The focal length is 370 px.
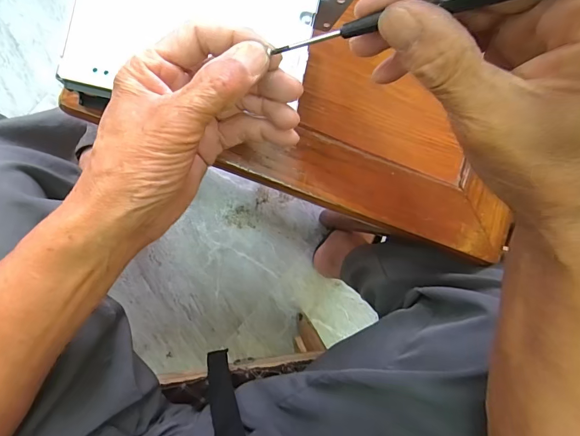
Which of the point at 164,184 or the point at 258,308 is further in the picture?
the point at 258,308

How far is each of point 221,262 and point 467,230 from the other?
0.49 m

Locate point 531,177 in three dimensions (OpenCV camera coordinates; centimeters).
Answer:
(9.8, -1.8, 16.5)

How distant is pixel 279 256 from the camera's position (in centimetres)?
77.4

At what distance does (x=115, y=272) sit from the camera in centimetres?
21.6

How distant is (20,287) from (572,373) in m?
0.29

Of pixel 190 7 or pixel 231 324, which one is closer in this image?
pixel 190 7

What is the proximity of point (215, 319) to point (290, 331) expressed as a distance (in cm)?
15.8

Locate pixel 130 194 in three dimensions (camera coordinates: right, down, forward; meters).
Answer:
(-0.082, -0.012, 0.179)

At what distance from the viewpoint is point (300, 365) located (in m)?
0.51

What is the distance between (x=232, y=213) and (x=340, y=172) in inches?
17.08

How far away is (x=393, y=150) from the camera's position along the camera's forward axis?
36.4cm

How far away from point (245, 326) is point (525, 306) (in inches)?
24.04

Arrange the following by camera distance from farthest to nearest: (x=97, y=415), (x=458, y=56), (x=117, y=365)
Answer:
(x=117, y=365) → (x=97, y=415) → (x=458, y=56)

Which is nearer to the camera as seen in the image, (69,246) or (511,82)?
(511,82)

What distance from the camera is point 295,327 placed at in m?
0.79

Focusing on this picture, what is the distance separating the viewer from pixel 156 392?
15.30 inches

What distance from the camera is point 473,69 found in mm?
149

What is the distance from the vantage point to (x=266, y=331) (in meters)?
0.79

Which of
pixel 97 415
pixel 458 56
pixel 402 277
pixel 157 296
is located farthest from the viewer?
pixel 157 296

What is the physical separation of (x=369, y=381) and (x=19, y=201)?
0.33 m

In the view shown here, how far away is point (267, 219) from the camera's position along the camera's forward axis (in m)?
0.76

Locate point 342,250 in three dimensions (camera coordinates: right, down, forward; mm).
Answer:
(90, 56, 686)
